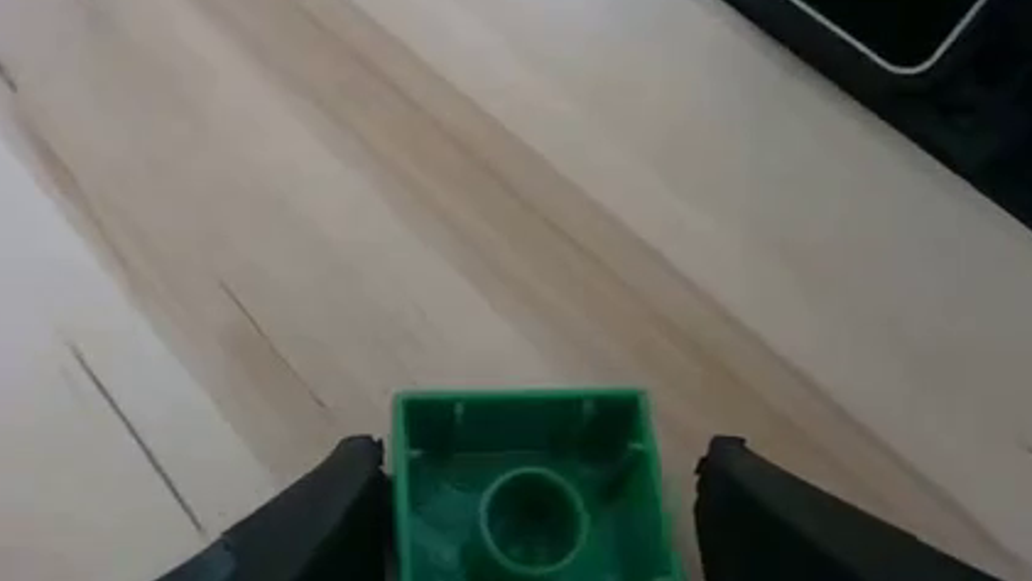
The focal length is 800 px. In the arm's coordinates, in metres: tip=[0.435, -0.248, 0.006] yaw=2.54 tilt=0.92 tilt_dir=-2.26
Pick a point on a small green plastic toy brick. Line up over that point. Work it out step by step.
Small green plastic toy brick: at (538, 528)
Where the gripper would land: (545, 472)
Gap right in the picture ≈ -0.003 m
Gap up in the picture ≈ -0.010 m
Picture right, in the arm's axes = (cos(yaw), sin(yaw)) = (cos(2.54), sin(2.54)) = (-0.824, 0.566)
Picture up, in the arm's axes = (-sin(yaw), cos(yaw)) = (-0.566, -0.824)
Move = gap right · picture right + gap up · picture up = -0.003 · (-0.824, 0.566) + (-0.010) · (-0.566, -0.824) = (0.008, 0.007) m
Target = tip + move = (0.435, -0.248) + (0.008, 0.007) = (0.443, -0.241) m
Length of the move = √(0.008² + 0.007²) = 0.011 m
Lined up before the move (within 0.02 m)? 0.011 < 0.02, so yes
